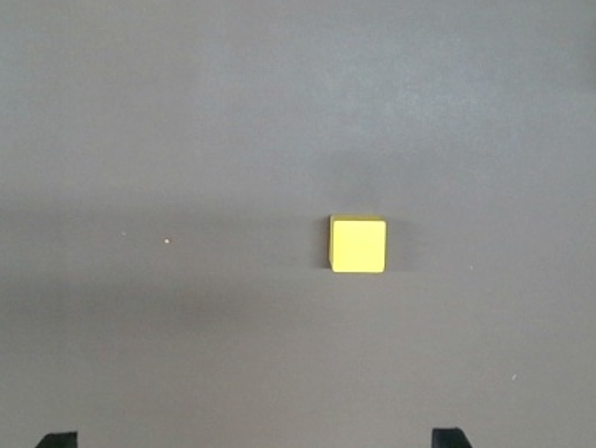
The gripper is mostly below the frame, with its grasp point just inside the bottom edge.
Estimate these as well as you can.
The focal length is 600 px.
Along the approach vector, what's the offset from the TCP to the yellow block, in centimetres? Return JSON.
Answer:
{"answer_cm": 40.1}
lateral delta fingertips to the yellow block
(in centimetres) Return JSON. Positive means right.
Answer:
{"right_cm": 7.4}
